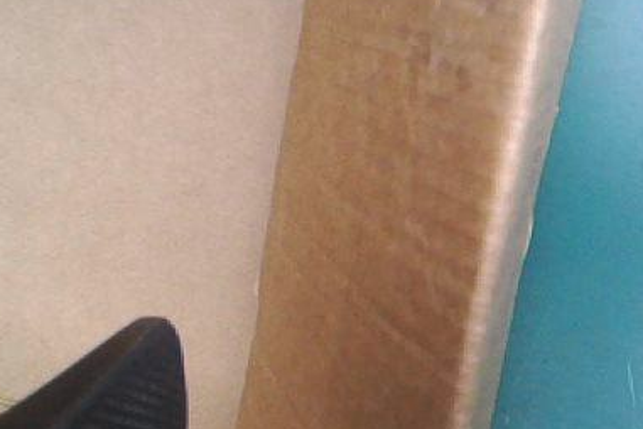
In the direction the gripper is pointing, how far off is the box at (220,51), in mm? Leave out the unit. 110
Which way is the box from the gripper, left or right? left
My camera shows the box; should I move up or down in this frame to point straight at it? up
